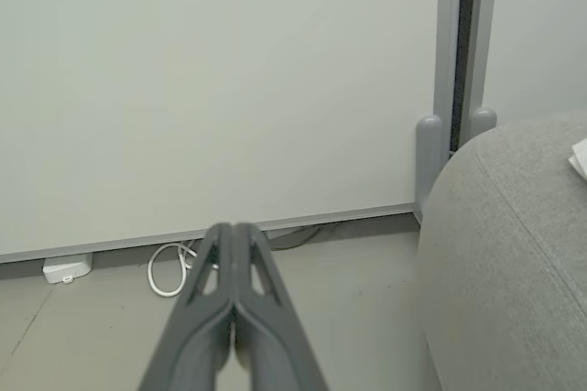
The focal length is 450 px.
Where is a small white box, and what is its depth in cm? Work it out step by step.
Position in the image: (63, 268)
Edges: (43, 272), (91, 266)
Size in the image = √((91 - 43)² + (272 - 266)²) = 48 px
Actual size ≈ 9.5 cm
Depth = focal length · actual size / size in the image = 450 · 9.5 / 48 = 89.1 cm
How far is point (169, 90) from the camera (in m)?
0.69
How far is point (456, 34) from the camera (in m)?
0.62
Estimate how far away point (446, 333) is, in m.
0.42
